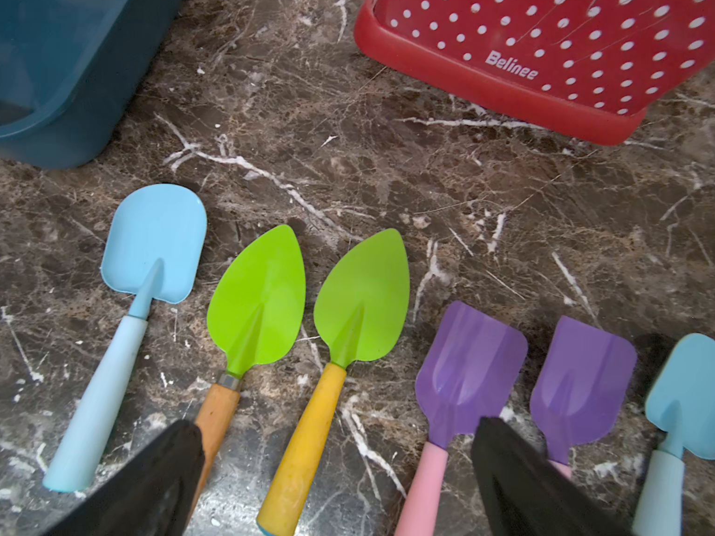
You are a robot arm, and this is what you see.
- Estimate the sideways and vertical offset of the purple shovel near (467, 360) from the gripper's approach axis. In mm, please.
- 98 millimetres to the right, 85 millimetres down.
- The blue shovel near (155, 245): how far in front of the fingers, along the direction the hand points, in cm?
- 16.8 centimetres.
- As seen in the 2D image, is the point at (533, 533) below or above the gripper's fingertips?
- Below.
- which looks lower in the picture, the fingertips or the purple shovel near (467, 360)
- The fingertips.
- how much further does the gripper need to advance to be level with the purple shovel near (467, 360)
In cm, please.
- 11.9 centimetres.
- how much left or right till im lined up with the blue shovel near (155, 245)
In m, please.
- 0.151 metres to the left.
